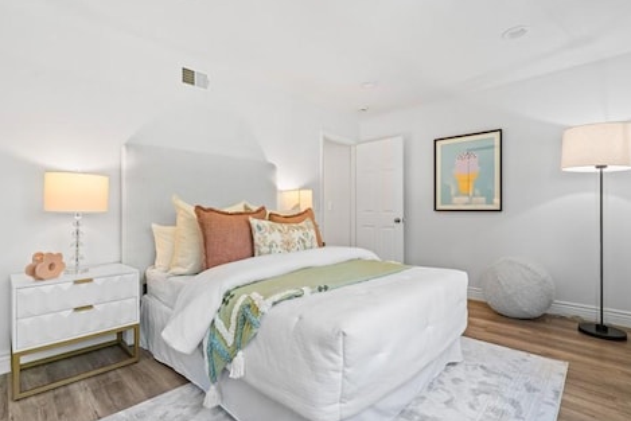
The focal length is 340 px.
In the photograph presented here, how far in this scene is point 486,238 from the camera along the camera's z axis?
391 cm

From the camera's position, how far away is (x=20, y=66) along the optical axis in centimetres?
223

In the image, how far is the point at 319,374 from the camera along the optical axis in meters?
1.30

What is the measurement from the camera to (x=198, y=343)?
182cm

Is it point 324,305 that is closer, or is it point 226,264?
point 324,305

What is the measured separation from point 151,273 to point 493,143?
12.0 ft

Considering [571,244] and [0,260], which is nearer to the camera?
[0,260]

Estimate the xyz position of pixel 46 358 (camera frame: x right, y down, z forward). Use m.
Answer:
(-1.82, 1.00, 2.34)

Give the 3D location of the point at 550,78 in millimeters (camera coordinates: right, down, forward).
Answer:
(2370, -1331, 3465)

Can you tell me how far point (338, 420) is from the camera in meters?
1.30

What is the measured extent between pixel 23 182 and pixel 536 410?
3309 mm

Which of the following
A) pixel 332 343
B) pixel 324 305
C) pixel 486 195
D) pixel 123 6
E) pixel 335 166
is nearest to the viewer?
pixel 332 343

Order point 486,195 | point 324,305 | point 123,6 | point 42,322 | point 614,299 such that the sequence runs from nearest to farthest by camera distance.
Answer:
point 324,305 → point 42,322 → point 123,6 → point 614,299 → point 486,195

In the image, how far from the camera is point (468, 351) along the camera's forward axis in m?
2.52

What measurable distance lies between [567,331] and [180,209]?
11.1 feet

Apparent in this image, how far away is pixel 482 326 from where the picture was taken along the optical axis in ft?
10.2

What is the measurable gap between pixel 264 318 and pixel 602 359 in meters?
2.46

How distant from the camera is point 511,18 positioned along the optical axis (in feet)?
8.19

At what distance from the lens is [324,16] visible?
2.47 m

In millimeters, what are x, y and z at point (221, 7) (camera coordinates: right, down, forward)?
(-654, -1408, 2368)

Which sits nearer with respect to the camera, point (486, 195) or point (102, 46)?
point (102, 46)

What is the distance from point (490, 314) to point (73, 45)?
4.24 meters

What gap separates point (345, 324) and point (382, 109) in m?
3.90
